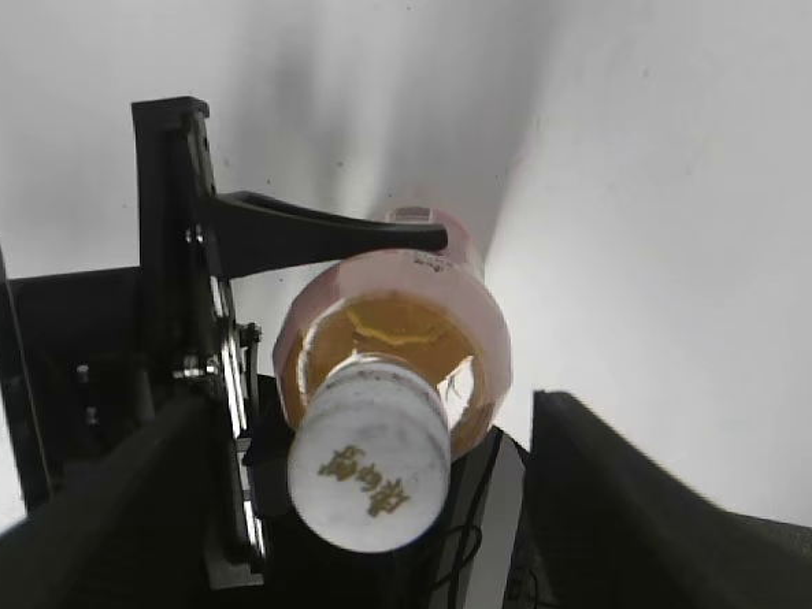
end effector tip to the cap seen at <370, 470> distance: 0.5 centimetres.
